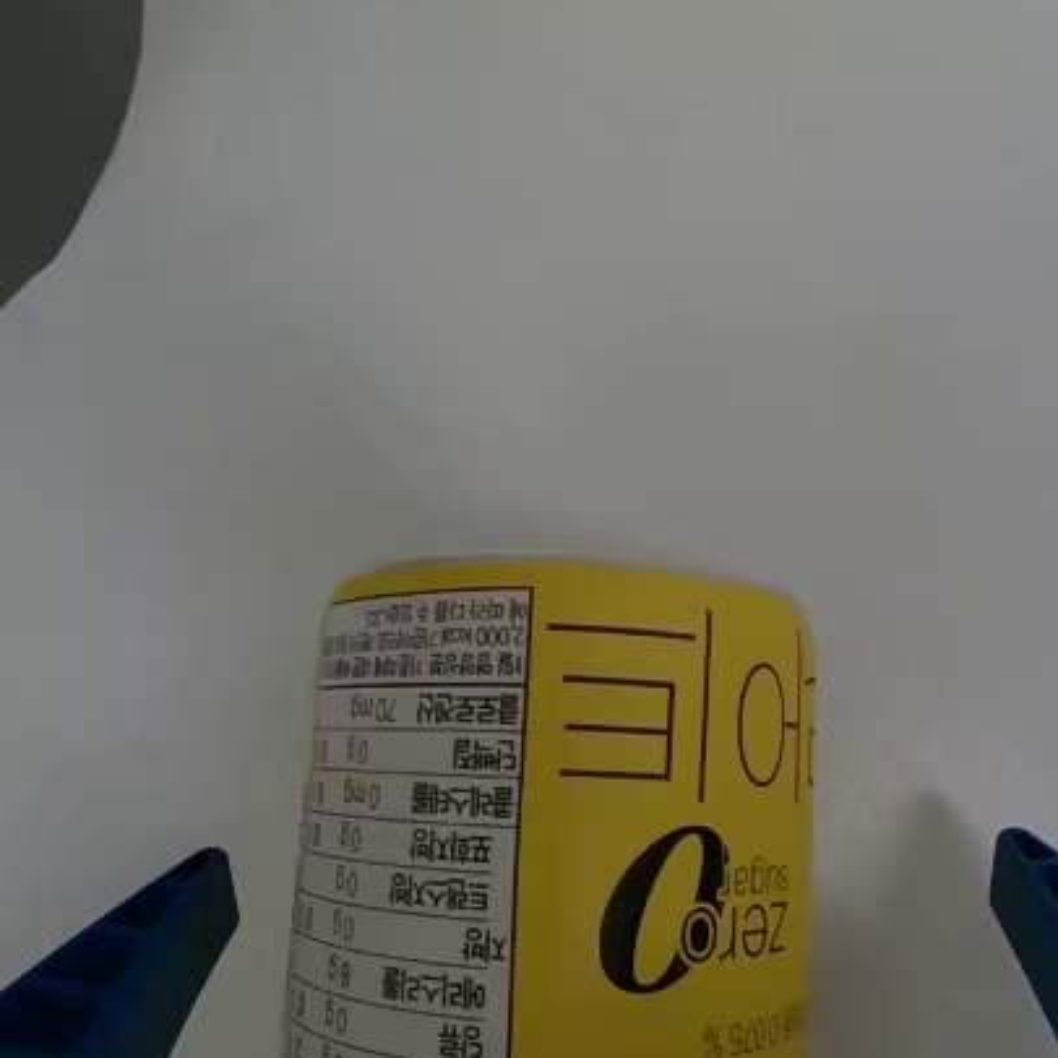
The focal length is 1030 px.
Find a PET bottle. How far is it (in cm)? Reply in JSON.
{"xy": [558, 913], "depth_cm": 10.2}
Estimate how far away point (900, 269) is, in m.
0.171
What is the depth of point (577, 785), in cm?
10.4
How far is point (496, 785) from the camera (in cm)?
10.4
